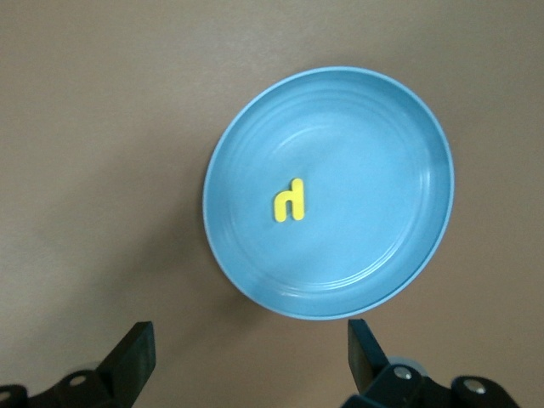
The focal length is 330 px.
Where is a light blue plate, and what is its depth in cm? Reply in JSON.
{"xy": [365, 169], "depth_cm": 26.6}
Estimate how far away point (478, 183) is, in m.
0.29
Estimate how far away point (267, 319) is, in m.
0.29
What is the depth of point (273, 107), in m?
0.24
